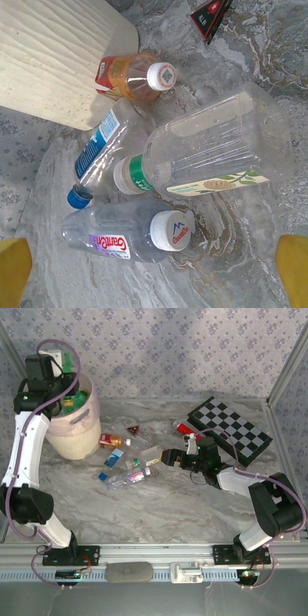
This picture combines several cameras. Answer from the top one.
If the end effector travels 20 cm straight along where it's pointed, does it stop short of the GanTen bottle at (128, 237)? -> No
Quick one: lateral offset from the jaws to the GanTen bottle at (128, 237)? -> 2.0 cm to the left, roughly.
